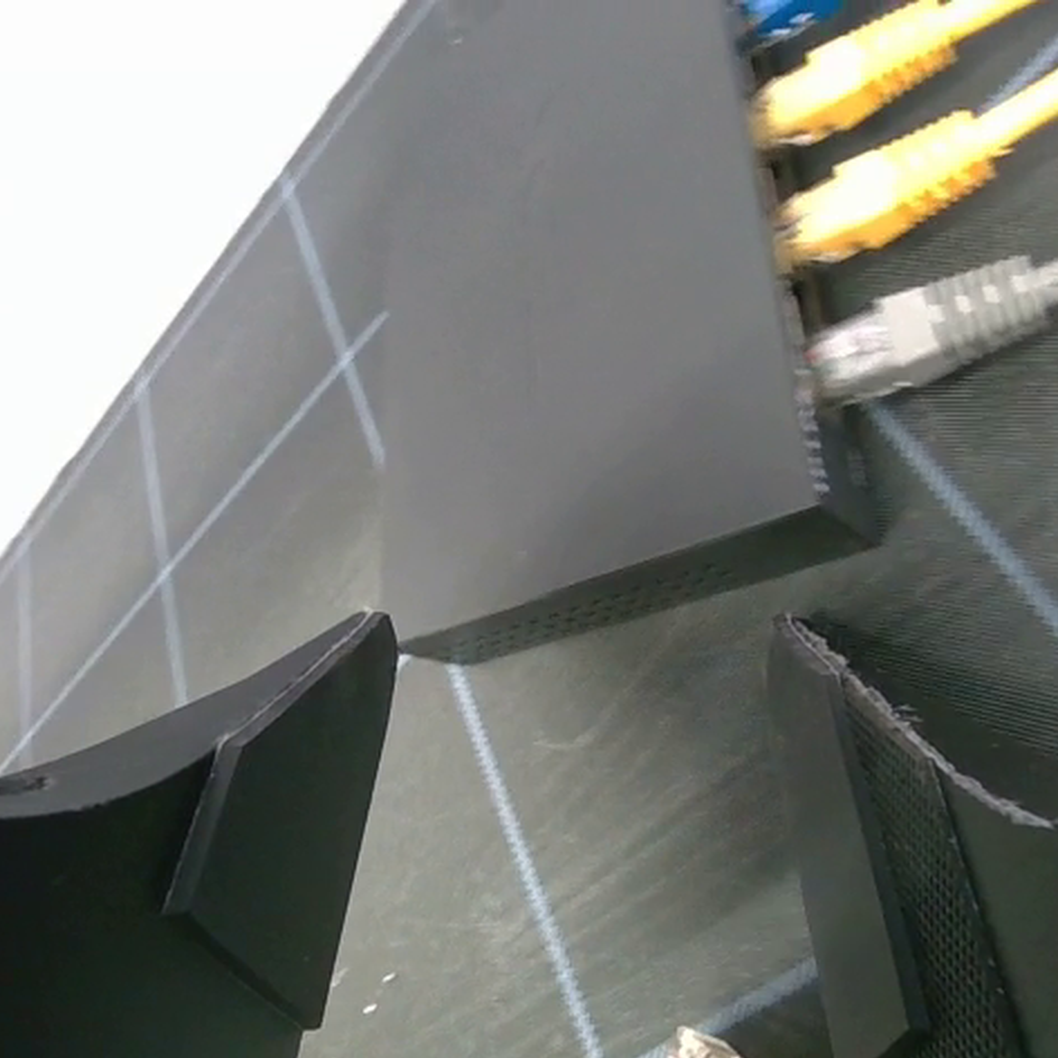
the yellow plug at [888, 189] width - 1.5 centimeters
